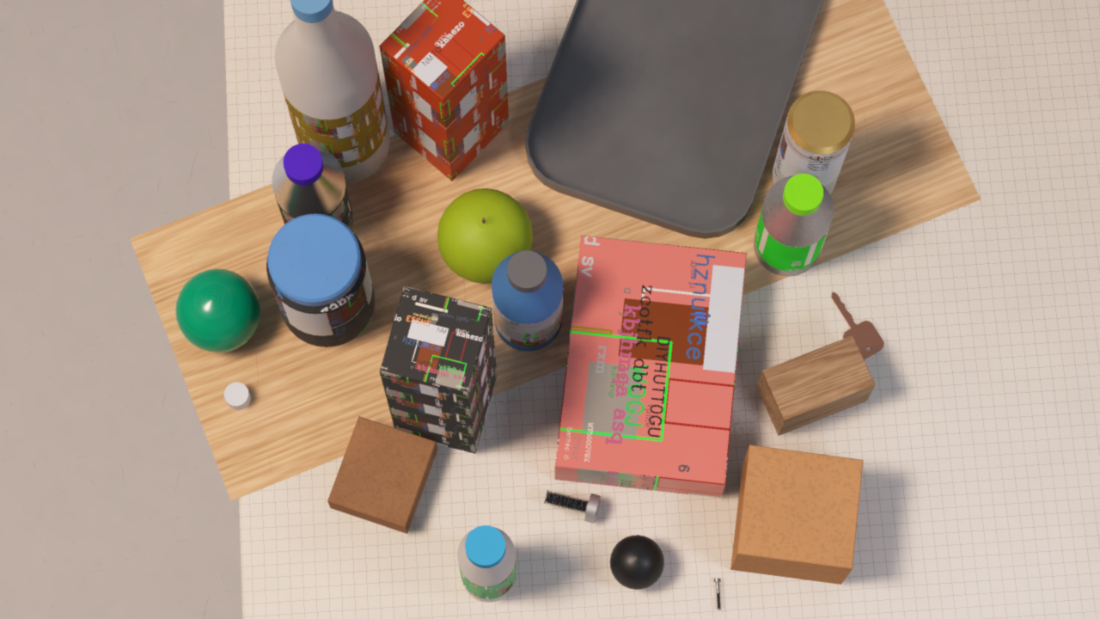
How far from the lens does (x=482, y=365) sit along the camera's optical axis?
5.816 feet

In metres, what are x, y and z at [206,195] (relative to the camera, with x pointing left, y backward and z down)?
(0.425, -2.936, -0.141)

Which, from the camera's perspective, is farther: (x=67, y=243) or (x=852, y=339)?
(x=67, y=243)

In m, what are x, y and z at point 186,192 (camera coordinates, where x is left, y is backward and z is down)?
(0.451, -2.937, -0.145)

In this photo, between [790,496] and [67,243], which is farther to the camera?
[67,243]

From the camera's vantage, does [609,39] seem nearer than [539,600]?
No

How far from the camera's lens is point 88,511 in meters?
2.825

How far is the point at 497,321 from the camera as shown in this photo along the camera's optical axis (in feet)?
6.216

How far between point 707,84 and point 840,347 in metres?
0.266

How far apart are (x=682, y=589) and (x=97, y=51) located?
4.638ft

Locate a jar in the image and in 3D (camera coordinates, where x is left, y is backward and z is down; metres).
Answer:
[320, 280], at (0.175, -1.812, -0.022)

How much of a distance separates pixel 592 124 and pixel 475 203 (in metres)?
0.147

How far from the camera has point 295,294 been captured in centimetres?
180.9

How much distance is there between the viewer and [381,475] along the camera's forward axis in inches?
73.57

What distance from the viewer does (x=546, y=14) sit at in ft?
6.598

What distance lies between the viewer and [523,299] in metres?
1.822

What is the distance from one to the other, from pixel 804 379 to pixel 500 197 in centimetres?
28.2

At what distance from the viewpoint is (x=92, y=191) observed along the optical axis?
2.938m
